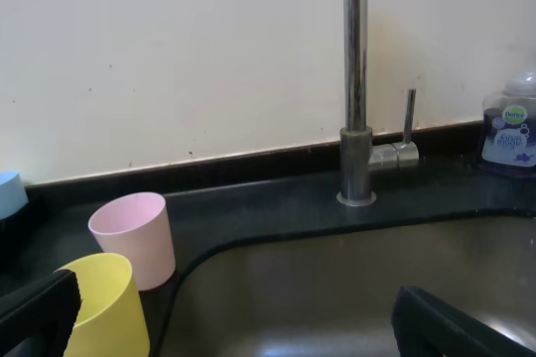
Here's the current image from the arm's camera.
If the tap tows the pink cup behind it, which way is the pair heading in the image, left or right?
Right.

Nudging the pink cup sideways with fingers on its left side in the camera's view: away from the gripper or toward the gripper?
Toward the gripper.

If fog creeps into the image from the top edge, which of the pink cup or the tap is swallowed first?
The tap.

Would the tap be cut away before the middle if you cropped the photo bit by bit from its left side?
No.

